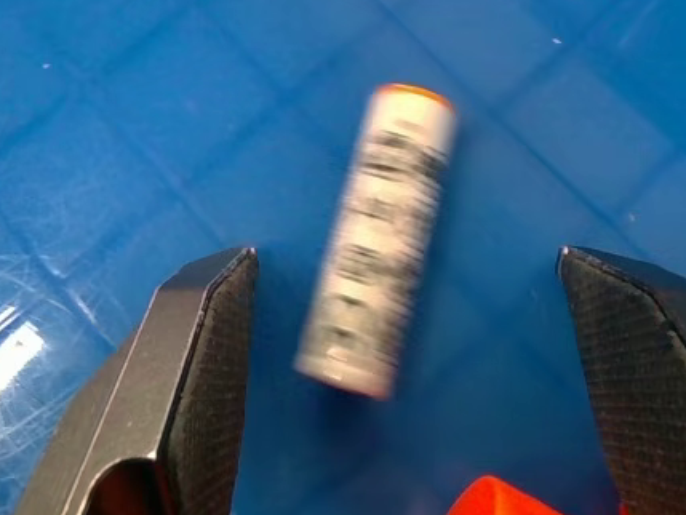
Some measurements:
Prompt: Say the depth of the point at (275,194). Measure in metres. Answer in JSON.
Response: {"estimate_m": 0.114}

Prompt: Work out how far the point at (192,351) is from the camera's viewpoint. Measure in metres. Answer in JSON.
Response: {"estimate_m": 0.070}

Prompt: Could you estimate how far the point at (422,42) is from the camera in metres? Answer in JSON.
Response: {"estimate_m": 0.121}

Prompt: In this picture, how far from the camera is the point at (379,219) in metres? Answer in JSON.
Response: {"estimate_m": 0.101}

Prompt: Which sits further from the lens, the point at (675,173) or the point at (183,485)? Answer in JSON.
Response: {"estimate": "point at (675,173)"}

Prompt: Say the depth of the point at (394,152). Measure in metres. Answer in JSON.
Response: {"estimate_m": 0.104}

